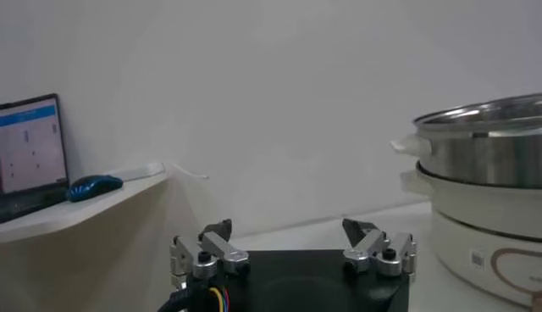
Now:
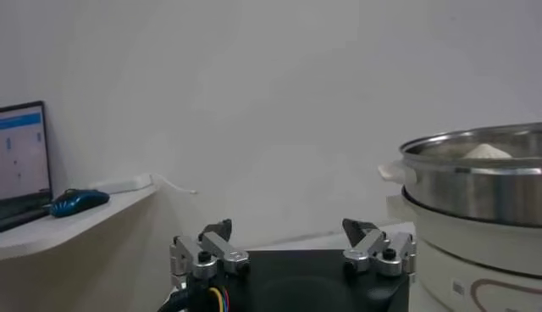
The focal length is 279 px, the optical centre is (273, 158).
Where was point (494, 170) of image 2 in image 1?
[513, 132]
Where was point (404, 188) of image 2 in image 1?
[418, 163]
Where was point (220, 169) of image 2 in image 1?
[231, 155]
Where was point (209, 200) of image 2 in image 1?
[221, 186]
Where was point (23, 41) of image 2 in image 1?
[35, 35]
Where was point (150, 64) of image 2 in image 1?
[158, 51]
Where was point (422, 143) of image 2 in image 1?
[437, 117]
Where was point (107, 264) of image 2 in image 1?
[124, 252]
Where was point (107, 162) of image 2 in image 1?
[120, 151]
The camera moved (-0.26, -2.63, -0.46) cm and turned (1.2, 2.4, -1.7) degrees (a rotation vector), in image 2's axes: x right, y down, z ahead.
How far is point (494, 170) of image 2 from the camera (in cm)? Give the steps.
In image 1: (513, 132)
Lens distortion: small
Corrected for the turn = (513, 132) rotated by (-1.2, -2.4, 1.7) degrees = (494, 145)
Parallax in y = 145 - 170 = -25 px
Pixels from centre = 145 - 158 = -13 px
Depth = (focal length * move down - pixels from centre * move ahead) / parallax = (279 * (-2.63) - (-13) * (-0.46)) / (-25) = (-733.77 - 5.98) / (-25) = -739.75 / (-25) = 29.6 cm
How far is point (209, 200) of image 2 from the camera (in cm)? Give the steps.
In image 1: (221, 186)
Lens distortion: small
Corrected for the turn = (221, 186) rotated by (-1.2, -2.4, 1.7) degrees = (208, 190)
Parallax in y = 190 - 200 = -10 px
Pixels from centre = 190 - 158 = 32 px
Depth = (focal length * move down - pixels from centre * move ahead) / parallax = (279 * (-2.63) - 32 * (-0.46)) / (-10) = (-733.77 - (-14.72)) / (-10) = -719.05 / (-10) = 71.9 cm
